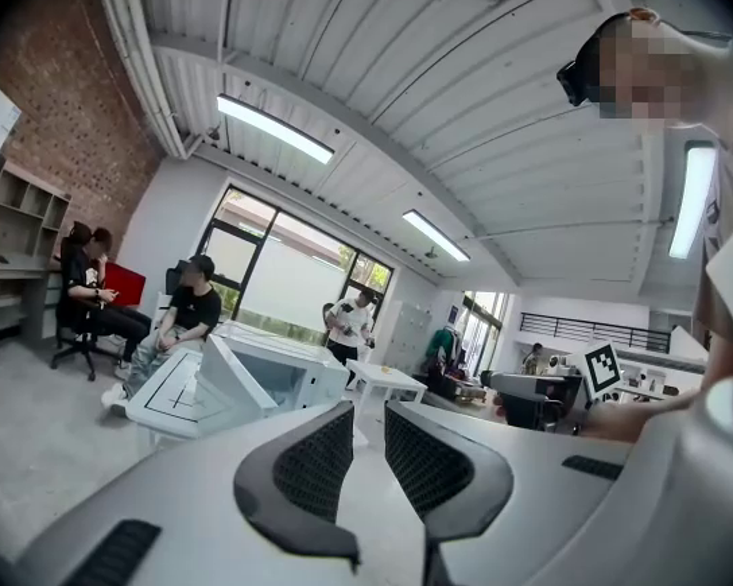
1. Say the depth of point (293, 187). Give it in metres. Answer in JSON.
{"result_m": 3.14}
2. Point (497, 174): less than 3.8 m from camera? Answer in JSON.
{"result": true}
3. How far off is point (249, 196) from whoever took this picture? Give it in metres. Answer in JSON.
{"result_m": 3.15}
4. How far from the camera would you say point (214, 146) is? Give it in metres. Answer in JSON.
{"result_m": 2.43}
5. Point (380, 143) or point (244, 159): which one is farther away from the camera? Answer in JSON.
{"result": "point (244, 159)"}
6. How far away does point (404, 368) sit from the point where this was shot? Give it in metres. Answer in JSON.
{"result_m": 4.01}
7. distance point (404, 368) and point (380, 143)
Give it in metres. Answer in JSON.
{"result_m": 3.84}
